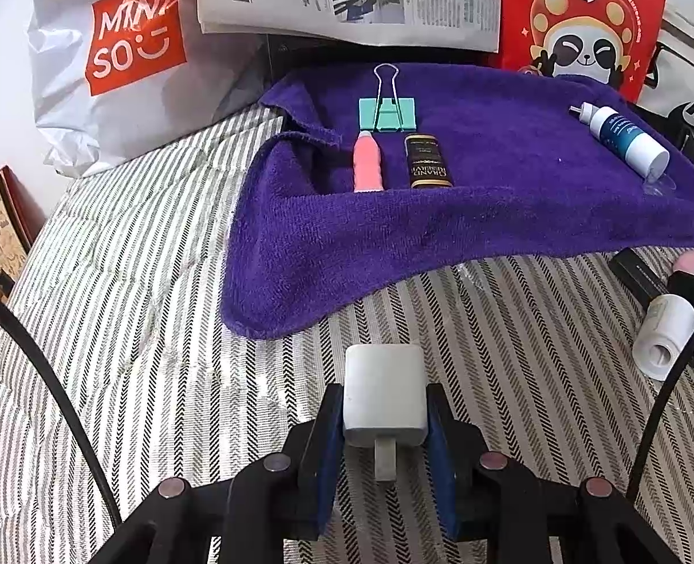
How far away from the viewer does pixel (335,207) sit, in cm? 13.8
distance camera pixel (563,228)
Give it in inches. 5.8
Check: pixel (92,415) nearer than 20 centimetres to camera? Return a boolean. True
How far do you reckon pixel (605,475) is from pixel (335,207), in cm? 15.2
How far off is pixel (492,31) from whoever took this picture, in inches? 9.6
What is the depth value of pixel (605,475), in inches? 3.6
